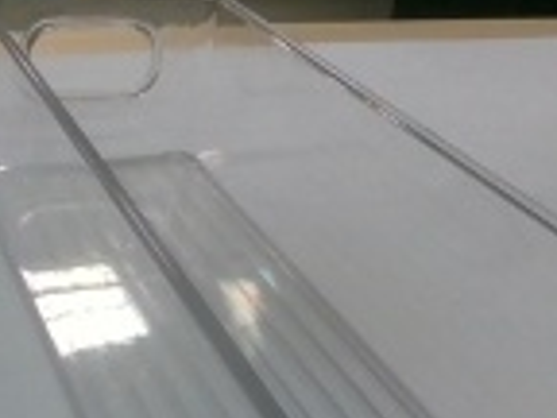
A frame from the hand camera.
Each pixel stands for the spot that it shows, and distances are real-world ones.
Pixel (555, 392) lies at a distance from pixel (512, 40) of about 45.7 centimeters.
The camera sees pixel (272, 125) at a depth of 30.5 centimeters.
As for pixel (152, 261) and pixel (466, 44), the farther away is pixel (466, 44).
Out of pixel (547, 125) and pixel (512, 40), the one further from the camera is pixel (512, 40).
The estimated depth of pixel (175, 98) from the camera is 34.5 centimeters.
